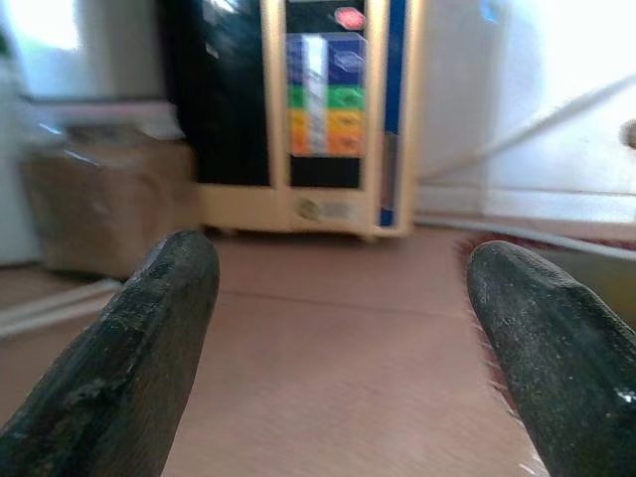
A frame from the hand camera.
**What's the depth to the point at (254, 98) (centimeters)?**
about 36.6 cm

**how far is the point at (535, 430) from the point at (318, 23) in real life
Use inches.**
about 13.6 in

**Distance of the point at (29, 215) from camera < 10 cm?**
no

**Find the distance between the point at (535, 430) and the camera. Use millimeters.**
about 74 mm

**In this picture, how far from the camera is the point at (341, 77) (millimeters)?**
about 349 mm

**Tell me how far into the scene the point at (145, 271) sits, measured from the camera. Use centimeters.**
about 7.8 cm

